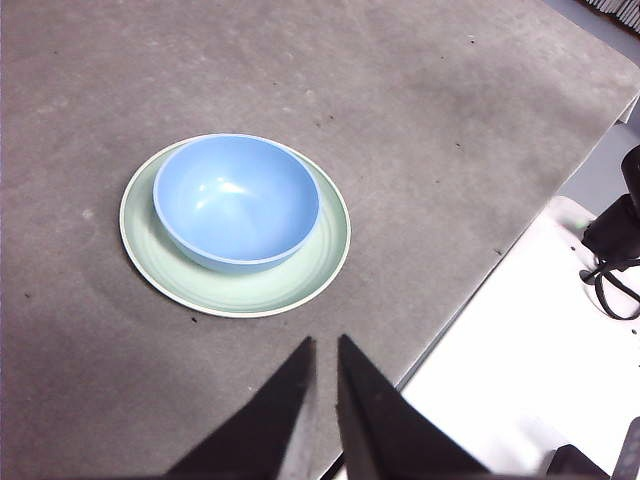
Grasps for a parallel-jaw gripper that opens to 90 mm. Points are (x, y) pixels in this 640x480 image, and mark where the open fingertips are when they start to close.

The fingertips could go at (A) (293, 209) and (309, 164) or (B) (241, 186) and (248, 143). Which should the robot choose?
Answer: B

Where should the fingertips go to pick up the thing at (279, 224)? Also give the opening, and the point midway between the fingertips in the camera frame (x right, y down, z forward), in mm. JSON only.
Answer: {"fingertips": [[243, 224], [298, 288]], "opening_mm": 80, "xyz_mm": [-51, 14, 405]}

